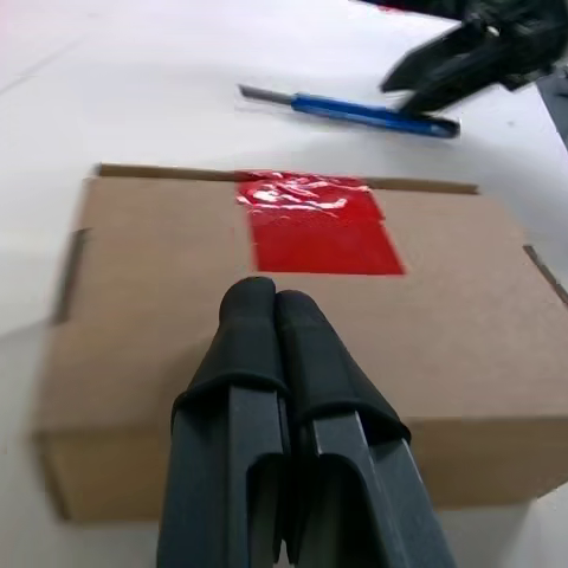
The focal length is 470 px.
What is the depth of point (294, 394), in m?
0.066
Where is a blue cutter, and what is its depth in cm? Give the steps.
Pixel: (380, 117)
Endpoints: (240, 91), (459, 132)
Span in the image = √((459 - 240)² + (132 - 91)²) = 223 px
True span ≈ 15.8 cm
Distance = focal length × true span / span in the image = 470 × 15.8 / 223 = 33.3 cm
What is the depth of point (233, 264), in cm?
12.7
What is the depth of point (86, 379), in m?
0.098
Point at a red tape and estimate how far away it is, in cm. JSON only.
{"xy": [314, 224], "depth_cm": 14.4}
